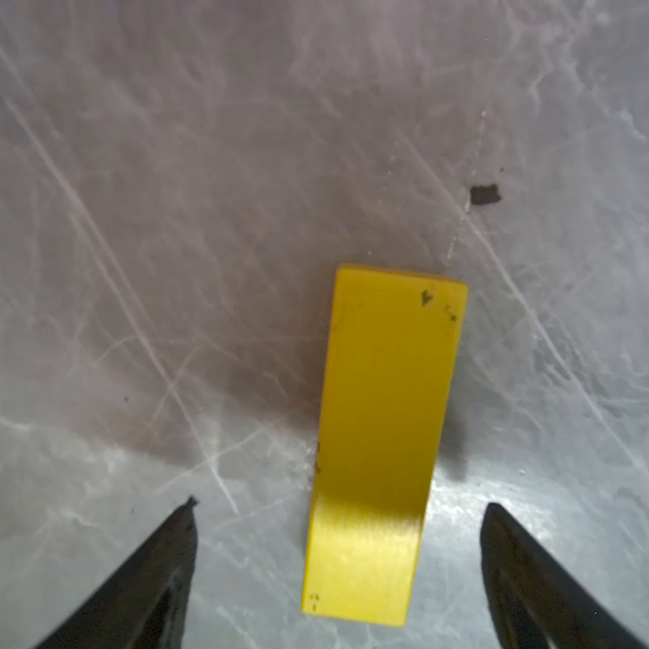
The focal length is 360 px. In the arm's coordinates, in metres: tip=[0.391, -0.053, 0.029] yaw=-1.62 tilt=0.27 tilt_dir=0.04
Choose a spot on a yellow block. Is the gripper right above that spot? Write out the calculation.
Yellow block: pixel (386, 428)
Going straight down, the gripper lands at: (341, 524)
Gap right in the image ≈ 0.012 m
Gap up in the image ≈ 0.027 m
Image right, in the arm's axes = (cos(yaw), sin(yaw)) = (cos(-1.62), sin(-1.62)) = (-0.049, -0.999)
Image up, in the arm's axes = (-sin(yaw), cos(yaw)) = (0.999, -0.049)
Move = gap right · image right + gap up · image up = 0.012 · (-0.049, -0.999) + 0.027 · (0.999, -0.049) = (0.026, -0.013) m
Goal = tip + move = (0.391, -0.053) + (0.026, -0.013) = (0.417, -0.066) m
Distance to move = √(0.026² + (-0.013)²) = 0.029 m
Lined up (within 0.02 m)? 0.029 ≥ 0.02, so no
